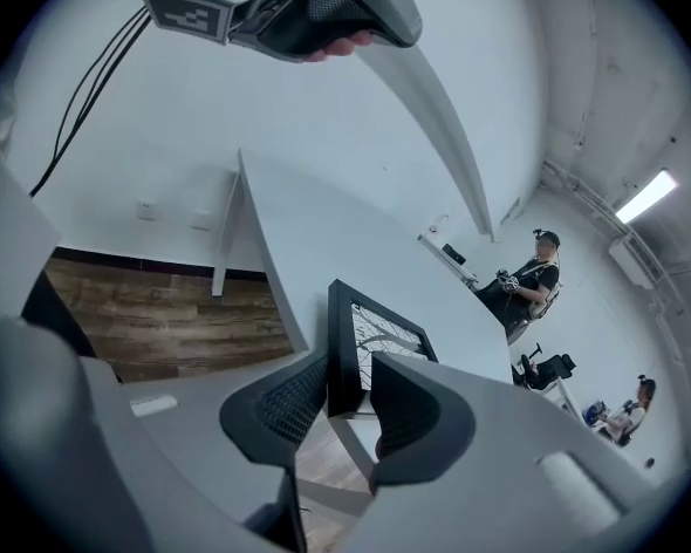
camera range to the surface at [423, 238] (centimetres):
148.7
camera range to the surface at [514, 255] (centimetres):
237.4
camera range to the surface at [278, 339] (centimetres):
85.3
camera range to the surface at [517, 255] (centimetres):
234.5
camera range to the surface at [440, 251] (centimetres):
141.2
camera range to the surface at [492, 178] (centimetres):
116.2
